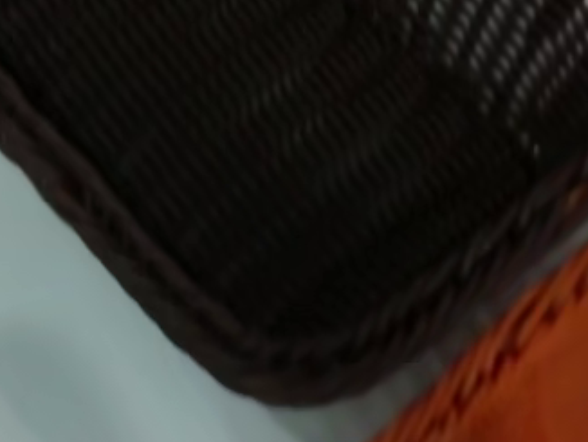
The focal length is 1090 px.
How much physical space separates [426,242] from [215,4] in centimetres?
13.4

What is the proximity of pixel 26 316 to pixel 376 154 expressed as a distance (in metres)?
0.14

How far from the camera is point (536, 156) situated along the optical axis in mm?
412

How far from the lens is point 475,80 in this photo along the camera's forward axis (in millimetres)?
424

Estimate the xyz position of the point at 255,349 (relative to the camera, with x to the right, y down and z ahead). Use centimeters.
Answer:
(-1.0, 3.3, 27.9)

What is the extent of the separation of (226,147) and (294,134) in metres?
0.03

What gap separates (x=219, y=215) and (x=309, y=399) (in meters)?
0.13

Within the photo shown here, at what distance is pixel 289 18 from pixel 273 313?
130 millimetres

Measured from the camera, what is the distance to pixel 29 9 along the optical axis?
0.44 meters

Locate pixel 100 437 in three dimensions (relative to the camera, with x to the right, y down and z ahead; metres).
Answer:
(-0.066, 0.074, 0.367)

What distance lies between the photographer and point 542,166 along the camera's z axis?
1.340 feet

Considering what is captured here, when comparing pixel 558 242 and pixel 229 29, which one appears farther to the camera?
pixel 229 29

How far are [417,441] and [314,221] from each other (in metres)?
0.13

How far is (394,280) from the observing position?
388 mm

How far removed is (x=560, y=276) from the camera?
30.1cm

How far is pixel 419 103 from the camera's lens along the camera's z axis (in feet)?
1.39

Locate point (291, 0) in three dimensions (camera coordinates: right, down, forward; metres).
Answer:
(-0.001, -0.089, 0.447)

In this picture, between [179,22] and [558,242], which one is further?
[179,22]

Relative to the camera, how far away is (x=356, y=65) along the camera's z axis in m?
0.43

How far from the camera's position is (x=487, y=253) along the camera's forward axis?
30.5 centimetres

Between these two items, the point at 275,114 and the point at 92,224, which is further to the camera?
the point at 275,114
